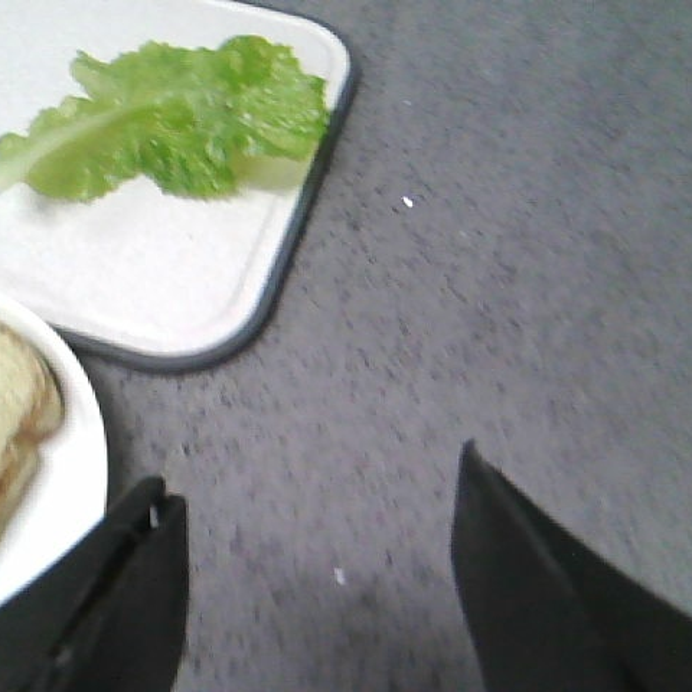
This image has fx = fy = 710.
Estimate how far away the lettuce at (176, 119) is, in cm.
32.9
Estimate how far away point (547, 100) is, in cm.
41.0
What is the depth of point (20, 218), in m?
0.32
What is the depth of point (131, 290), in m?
0.30
